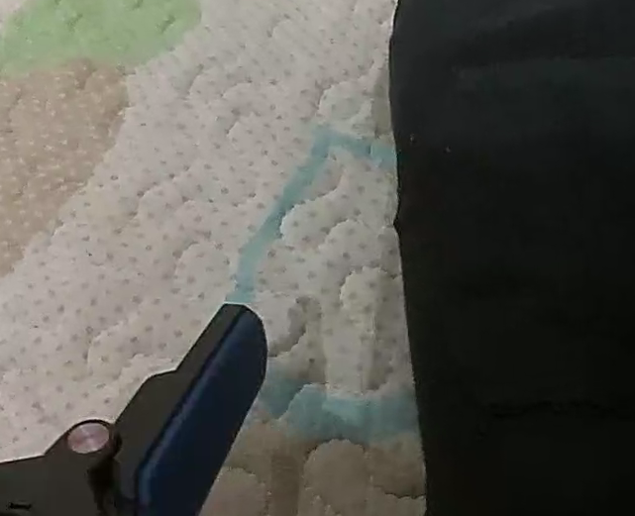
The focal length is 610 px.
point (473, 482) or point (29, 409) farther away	Point (29, 409)
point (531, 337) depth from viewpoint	4.2 inches
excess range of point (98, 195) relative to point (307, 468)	1.7 inches
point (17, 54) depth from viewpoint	8.6 inches
